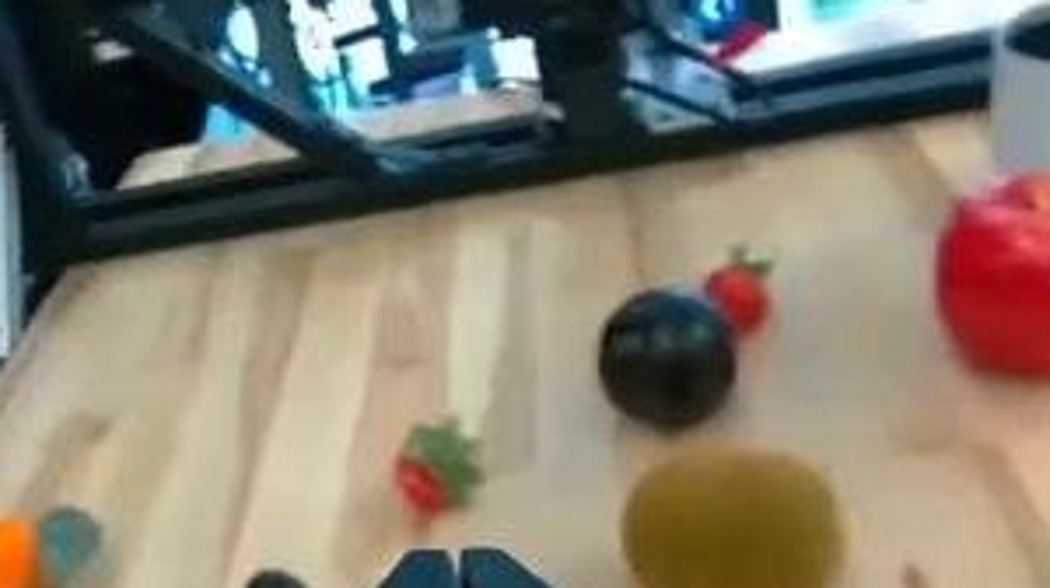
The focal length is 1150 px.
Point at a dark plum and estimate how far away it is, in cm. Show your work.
Pixel: (663, 351)
Edges: (668, 292), (668, 432)
Span in pixels = 432 - 292 = 140 px
True span ≈ 5.8 cm
Distance from the camera = focal length × true span / span in pixels = 1150 × 5.8 / 140 = 47.6 cm
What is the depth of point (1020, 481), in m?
0.41
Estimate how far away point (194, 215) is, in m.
0.76
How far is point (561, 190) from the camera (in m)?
0.70
